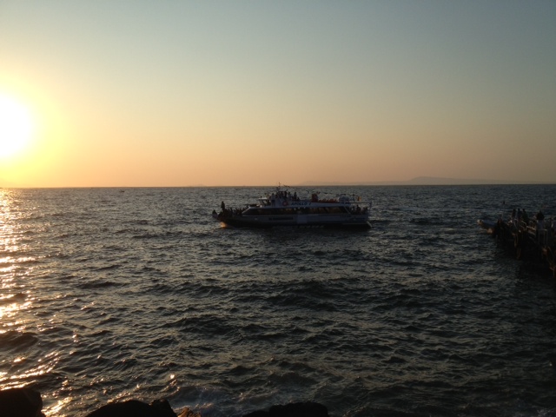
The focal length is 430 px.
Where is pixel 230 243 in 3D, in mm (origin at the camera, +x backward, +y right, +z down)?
(-44062, -4807, 3572)

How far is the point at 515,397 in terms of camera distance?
12.2m

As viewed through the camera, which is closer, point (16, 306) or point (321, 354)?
point (321, 354)

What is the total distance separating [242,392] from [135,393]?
10.4 ft

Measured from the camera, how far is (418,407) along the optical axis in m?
11.7

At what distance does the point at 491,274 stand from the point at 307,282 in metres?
12.9

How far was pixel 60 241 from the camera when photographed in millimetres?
47500

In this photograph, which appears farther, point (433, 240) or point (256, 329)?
point (433, 240)

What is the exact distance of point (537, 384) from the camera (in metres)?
13.0

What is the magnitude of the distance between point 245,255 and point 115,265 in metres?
10.5

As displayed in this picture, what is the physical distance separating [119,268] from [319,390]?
2290 cm

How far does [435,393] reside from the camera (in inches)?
491

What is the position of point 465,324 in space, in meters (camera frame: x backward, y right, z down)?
(-18.48, 7.97, 4.94)

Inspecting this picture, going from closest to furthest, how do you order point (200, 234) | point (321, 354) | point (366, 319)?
point (321, 354)
point (366, 319)
point (200, 234)

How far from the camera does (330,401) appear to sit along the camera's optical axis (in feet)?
39.3

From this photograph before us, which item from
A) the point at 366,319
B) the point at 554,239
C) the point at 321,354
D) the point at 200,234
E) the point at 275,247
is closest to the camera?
the point at 321,354

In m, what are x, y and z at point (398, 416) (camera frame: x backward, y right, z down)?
(-11.32, 3.14, 5.43)

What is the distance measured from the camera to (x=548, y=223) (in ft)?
102

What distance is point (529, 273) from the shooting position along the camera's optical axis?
1168 inches

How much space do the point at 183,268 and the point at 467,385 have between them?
22.6 meters

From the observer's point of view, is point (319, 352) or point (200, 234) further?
point (200, 234)

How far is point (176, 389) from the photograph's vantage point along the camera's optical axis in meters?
12.8

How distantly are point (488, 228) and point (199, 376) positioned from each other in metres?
44.4
